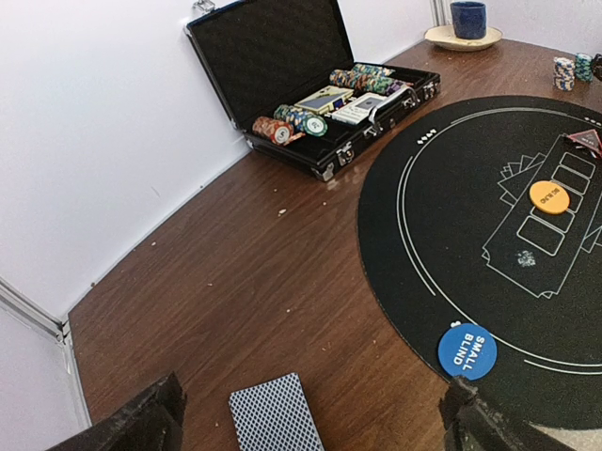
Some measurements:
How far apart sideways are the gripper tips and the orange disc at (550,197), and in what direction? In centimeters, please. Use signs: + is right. 26.3
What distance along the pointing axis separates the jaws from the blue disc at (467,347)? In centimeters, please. 10.3
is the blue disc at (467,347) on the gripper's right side yes
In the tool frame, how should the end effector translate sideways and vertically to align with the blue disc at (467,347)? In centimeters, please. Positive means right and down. [12.4, 8.6]
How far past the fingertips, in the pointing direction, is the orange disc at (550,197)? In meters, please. 0.210
